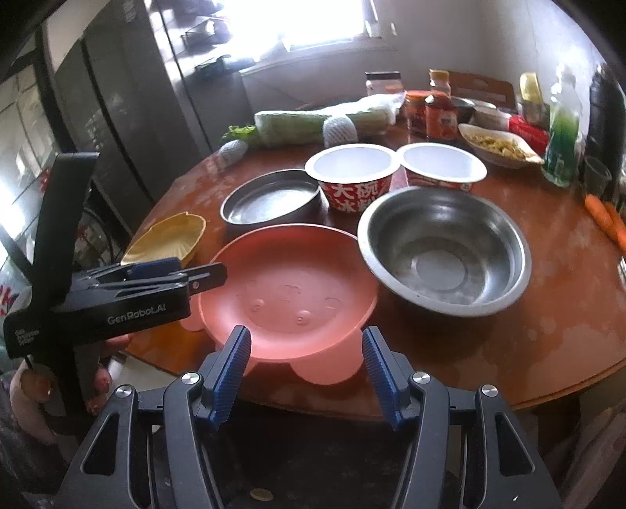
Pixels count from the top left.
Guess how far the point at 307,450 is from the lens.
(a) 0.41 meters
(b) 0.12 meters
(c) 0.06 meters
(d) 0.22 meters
d
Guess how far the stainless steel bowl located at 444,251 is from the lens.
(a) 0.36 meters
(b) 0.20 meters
b
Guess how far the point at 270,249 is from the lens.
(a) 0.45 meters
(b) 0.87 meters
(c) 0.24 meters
c
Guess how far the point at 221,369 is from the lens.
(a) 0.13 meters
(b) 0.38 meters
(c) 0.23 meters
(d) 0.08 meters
d
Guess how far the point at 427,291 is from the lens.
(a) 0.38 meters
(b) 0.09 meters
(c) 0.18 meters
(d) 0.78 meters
c
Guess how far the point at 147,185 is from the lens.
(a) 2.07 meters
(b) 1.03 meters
b
